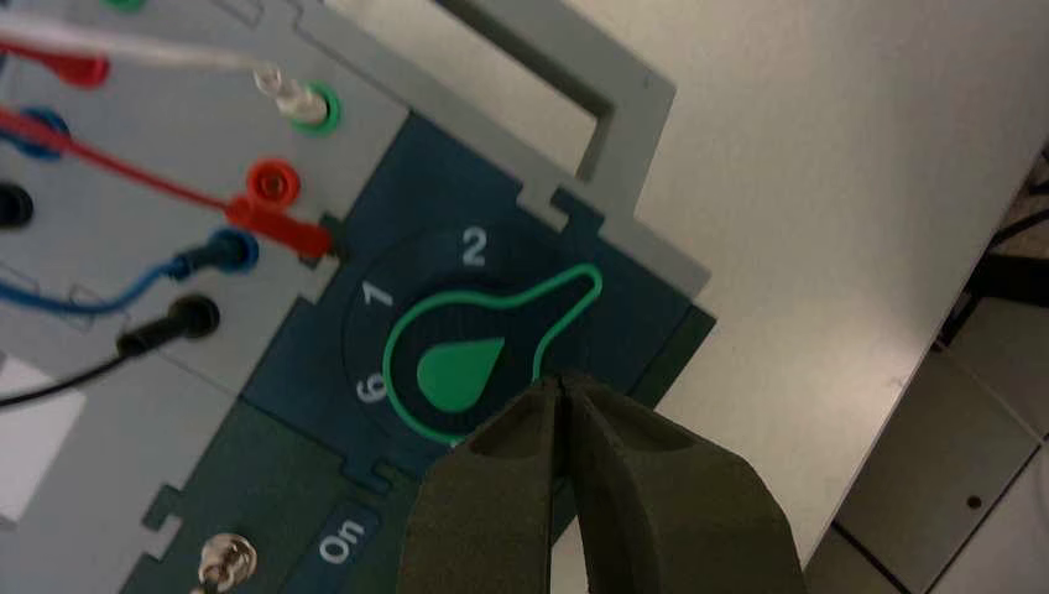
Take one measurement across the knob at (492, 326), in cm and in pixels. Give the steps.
Actual size ≈ 5.9 cm
Edge pixels: (393, 409), (555, 275)
Size in the image = √((555 - 393)² + (409 - 275)²) = 210 px
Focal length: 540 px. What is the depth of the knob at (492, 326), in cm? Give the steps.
Depth = focal length × actual size / size in the image = 540 × 5.9 / 210 = 15.2 cm
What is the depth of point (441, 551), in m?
0.069
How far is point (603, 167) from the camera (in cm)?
15.3
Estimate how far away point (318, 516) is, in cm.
16.9
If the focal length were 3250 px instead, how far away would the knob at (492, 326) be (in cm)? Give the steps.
Depth = focal length × actual size / size in the image = 3250 × 5.9 / 210 = 91.3 cm
